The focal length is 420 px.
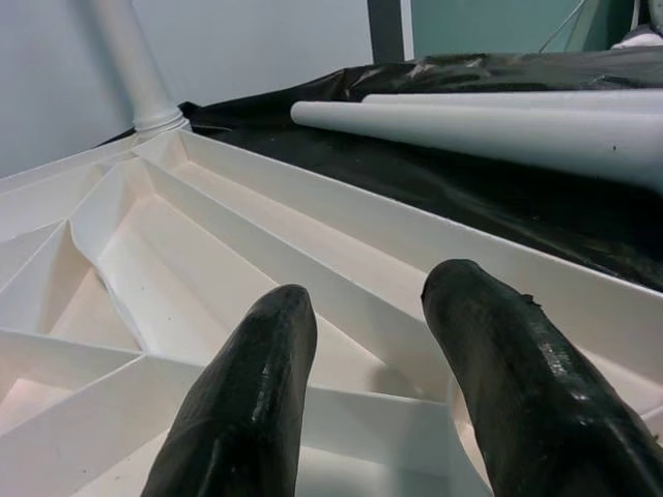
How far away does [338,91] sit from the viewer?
503mm

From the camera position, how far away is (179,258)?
26.0 centimetres

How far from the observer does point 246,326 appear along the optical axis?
75 mm

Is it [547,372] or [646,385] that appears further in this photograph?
[646,385]

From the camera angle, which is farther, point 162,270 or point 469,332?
point 162,270

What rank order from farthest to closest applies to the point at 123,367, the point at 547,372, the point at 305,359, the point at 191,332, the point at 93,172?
the point at 93,172, the point at 191,332, the point at 123,367, the point at 305,359, the point at 547,372

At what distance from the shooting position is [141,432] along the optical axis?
0.469 ft

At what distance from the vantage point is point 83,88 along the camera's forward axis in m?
0.507

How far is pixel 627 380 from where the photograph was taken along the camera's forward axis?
0.117 meters

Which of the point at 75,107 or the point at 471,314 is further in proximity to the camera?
the point at 75,107

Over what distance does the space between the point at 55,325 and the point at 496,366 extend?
229 millimetres

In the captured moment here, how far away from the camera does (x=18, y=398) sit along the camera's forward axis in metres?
0.172

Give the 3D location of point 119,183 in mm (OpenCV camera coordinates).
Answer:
(-177, -54, 343)

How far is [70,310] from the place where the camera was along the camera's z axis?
22.7cm

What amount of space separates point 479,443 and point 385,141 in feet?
1.077

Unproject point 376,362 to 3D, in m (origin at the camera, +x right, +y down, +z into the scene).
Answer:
(0.016, 0.043, 0.159)

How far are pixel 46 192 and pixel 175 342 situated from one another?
247mm

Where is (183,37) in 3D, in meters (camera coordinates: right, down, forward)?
(-0.200, -0.281, 0.550)

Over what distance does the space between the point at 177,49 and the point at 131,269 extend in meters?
0.413

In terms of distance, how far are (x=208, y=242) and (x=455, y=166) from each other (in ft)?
0.595

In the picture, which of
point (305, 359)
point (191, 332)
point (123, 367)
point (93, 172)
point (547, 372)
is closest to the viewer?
point (547, 372)

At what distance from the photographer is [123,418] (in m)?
0.138

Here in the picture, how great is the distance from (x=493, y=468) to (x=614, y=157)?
0.196 m
